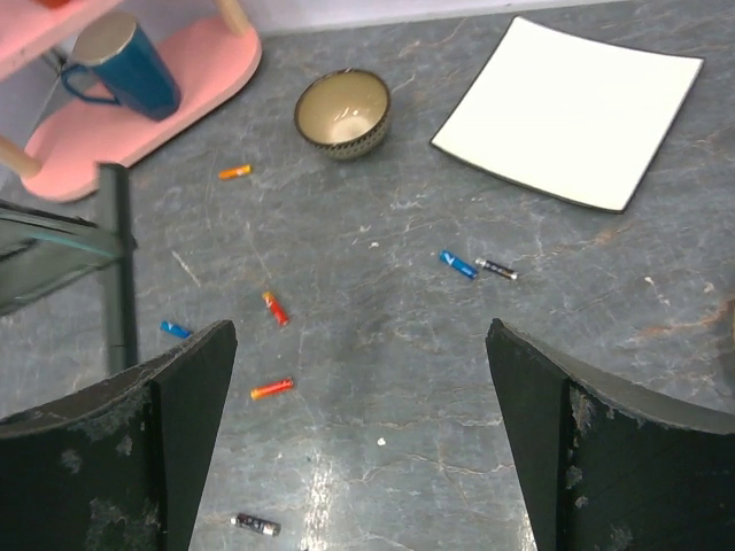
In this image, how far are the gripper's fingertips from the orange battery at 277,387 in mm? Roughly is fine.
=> 325 millimeters.
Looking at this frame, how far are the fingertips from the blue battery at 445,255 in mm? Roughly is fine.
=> 322 millimeters.
